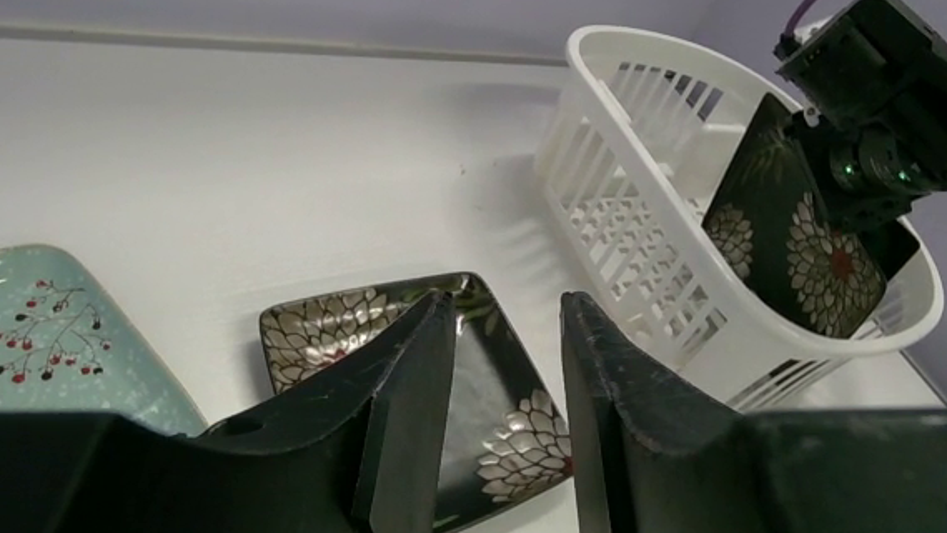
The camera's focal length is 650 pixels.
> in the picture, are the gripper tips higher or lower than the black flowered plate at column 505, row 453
higher
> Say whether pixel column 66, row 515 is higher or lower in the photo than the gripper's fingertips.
lower
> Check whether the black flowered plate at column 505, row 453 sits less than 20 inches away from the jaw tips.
yes
